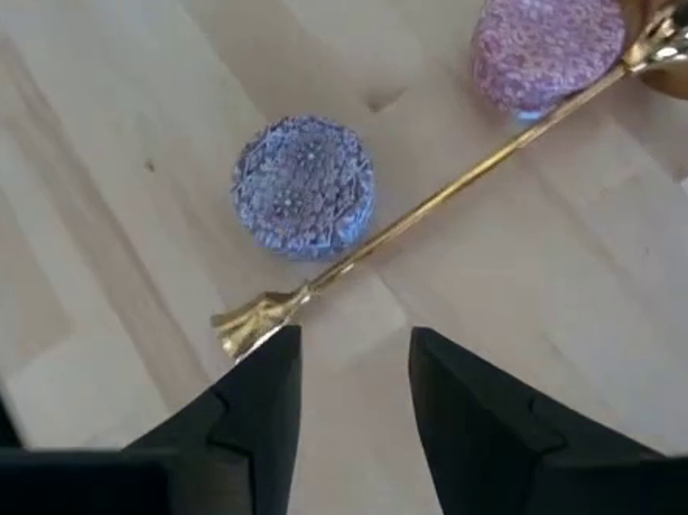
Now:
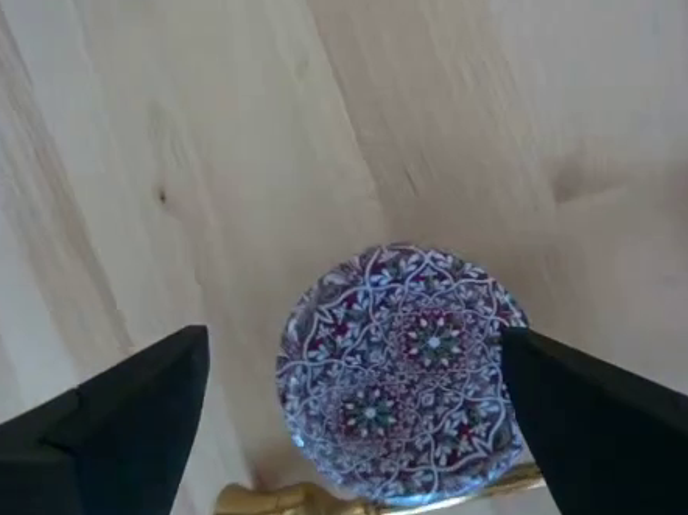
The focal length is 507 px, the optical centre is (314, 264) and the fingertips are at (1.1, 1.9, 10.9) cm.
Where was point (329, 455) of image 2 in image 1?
[270, 229]
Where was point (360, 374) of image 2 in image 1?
[277, 183]
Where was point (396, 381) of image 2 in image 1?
[297, 182]
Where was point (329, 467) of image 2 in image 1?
[272, 236]
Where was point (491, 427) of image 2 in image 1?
[350, 188]
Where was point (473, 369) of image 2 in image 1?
[334, 162]
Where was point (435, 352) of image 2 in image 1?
[312, 160]
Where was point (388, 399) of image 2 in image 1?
[295, 193]
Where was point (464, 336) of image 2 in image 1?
[325, 147]
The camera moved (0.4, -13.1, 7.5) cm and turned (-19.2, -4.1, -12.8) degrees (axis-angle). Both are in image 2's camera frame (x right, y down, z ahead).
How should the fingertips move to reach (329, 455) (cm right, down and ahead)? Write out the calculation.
Match in image 1: (270, 229)
Lens distortion: small
With the camera's turn undone = (270, 229) rotated by (19.2, 4.1, 12.8) degrees = (334, 43)
Shift in y = 43 − 455 = -412 px
Pixels from centre = 43 − 264 = -221 px
Depth = (focal length × move down − pixels from centre × move ahead) ÷ shift = (507 × (-13.1) − (-221) × 7.5) ÷ (-412) = (-6641.7 − (-1657.5)) ÷ (-412) = -4984.2 ÷ (-412) = 12.1 cm
Right of the camera = (x − centre x) × depth ÷ focal length = (329 − 314) × 12.1 ÷ 507 = 0.4 cm
Down from the camera = (y − centre y) × depth ÷ focal length = (455 − 264) × 12.1 ÷ 507 = 4.6 cm
Offset = (right, down, depth) − fingertips = (0.4, 4.6, 12.1) − (1.1, 1.9, 10.9) = (-0.7, 2.7, 1.2) cm
Between the fingers? no
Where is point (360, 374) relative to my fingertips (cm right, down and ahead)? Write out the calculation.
Match in image 1: (277, 183)
Lens distortion: small
With the camera's turn undone = (277, 183) rotated by (19.2, 4.1, 12.8) degrees = (353, -10)
Shift in y = -10 − 374 = -384 px
Pixels from centre = -10 − 264 = -274 px
Depth = (focal length × move down − pixels from centre × move ahead) ÷ shift = (507 × (-13.1) − (-274) × 7.5) ÷ (-384) = (-6641.7 − (-2055)) ÷ (-384) = -4586.7 ÷ (-384) = 11.9 cm
Right of the camera = (x − centre x) × depth ÷ focal length = (360 − 314) × 11.9 ÷ 507 = 1.1 cm
Down from the camera = (y − centre y) × depth ÷ focal length = (374 − 264) × 11.9 ÷ 507 = 2.6 cm
Offset = (right, down, depth) − fingertips = (1.1, 2.6, 11.9) − (1.1, 1.9, 10.9) = (0.0, 0.7, 1.0) cm
Between the fingers? maybe
